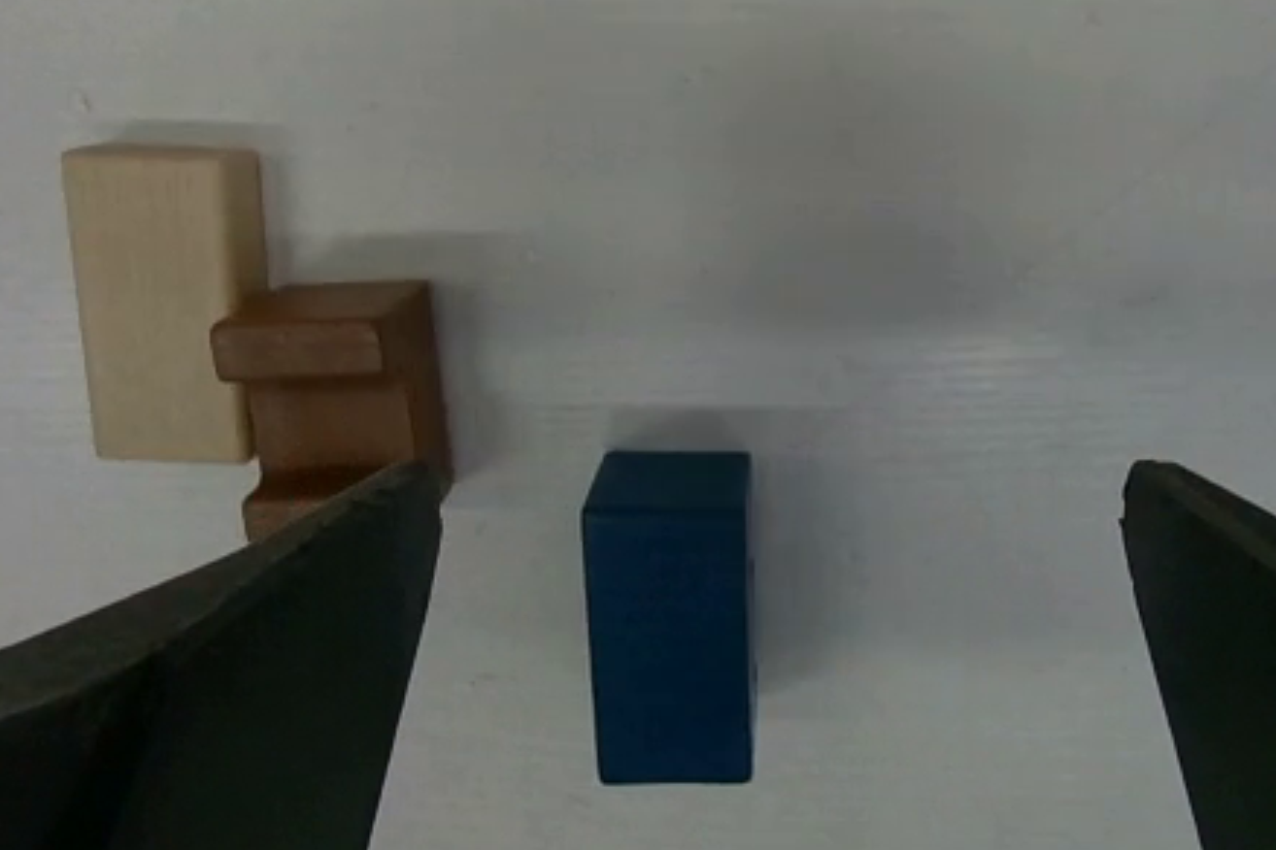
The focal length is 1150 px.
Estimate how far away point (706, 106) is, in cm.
20.7
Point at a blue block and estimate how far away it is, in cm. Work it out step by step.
Position in the image: (668, 615)
Endpoints: (665, 451), (669, 780)
Apparent size = sqrt((669 - 665)**2 + (780 - 451)**2) = 329 px
Physical size ~ 6.1 cm
Distance from the camera = focal length * physical size / apparent size = 1150 * 6.1 / 329 = 21.3 cm
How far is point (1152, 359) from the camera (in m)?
0.222
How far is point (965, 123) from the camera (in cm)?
20.7
